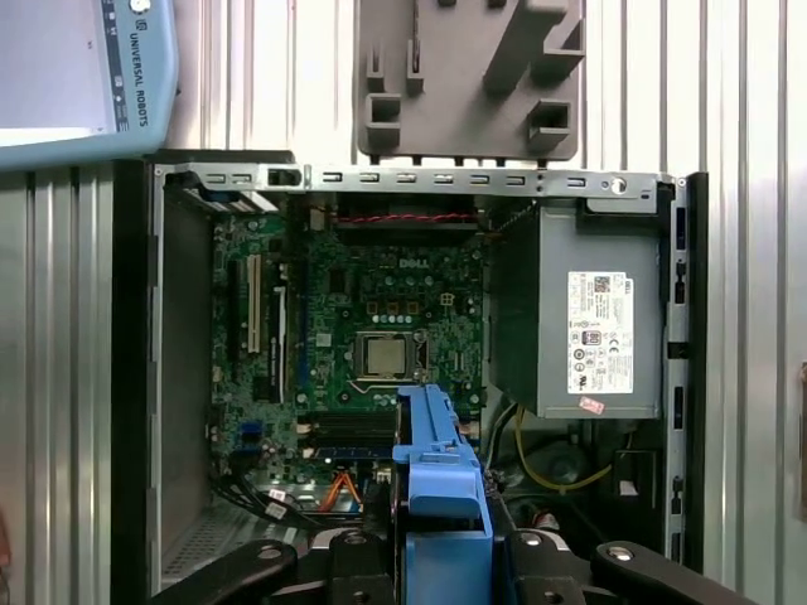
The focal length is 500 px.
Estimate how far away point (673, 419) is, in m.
0.31
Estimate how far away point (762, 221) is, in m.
0.48
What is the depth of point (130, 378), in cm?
29.1
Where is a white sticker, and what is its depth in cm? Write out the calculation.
Location: (600, 296)
Opposite edges: (600, 272), (600, 392)
Size in the image = 392 - 272 = 120 px
Actual size: about 7.6 cm
Depth = focal length * actual size / size in the image = 500 * 7.6 / 120 = 31.7 cm
